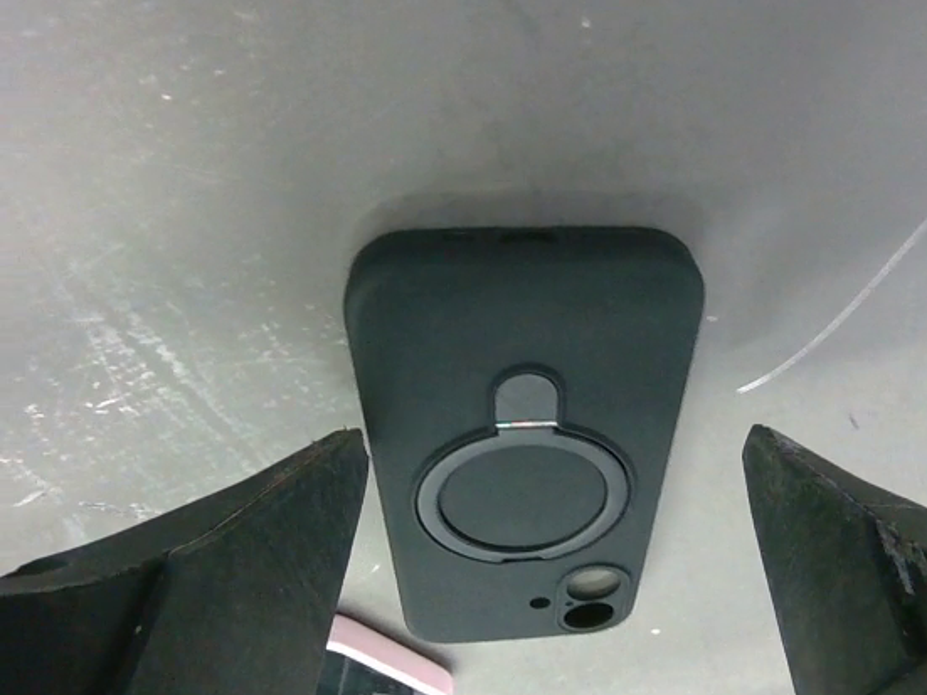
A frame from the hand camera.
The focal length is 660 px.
- the black case @ (522, 357) side-to-side offset from the fingertips: left 0.7 cm
- the pink phone @ (379, 692) distance (gripper tips): 14.9 cm
- end effector advance needed to reach the black case @ (522, 357): 1.3 cm
